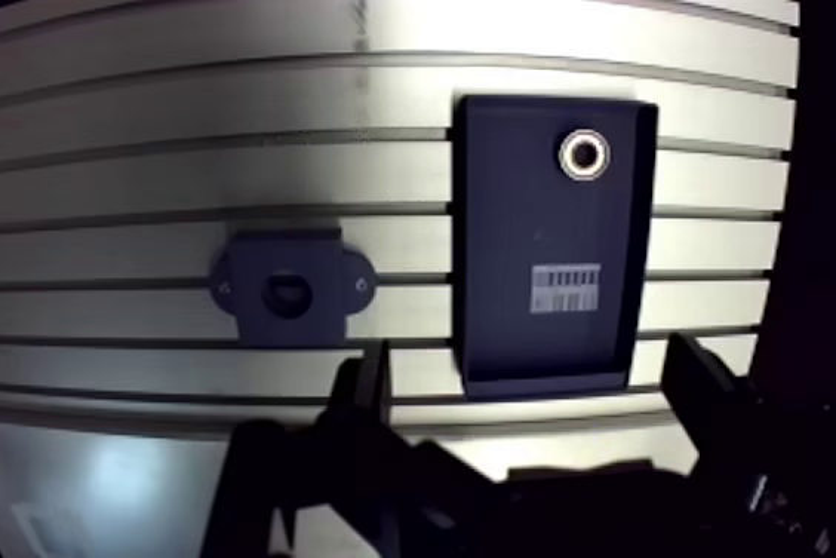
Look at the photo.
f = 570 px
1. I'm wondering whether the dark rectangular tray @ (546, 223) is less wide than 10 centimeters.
nope
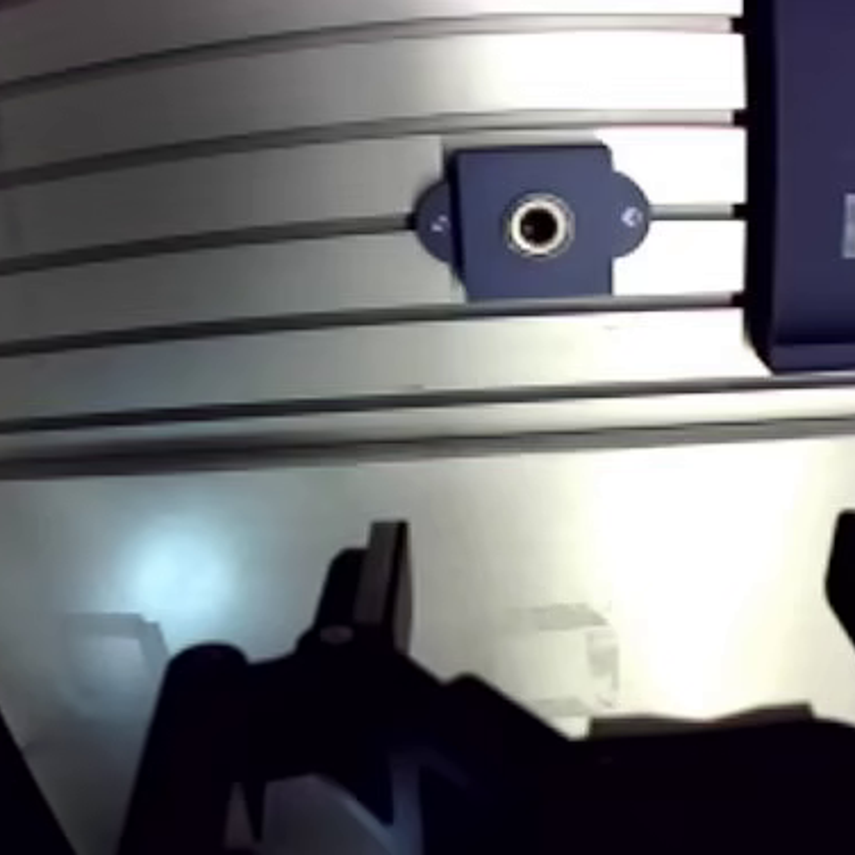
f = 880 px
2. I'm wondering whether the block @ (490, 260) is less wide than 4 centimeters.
nope
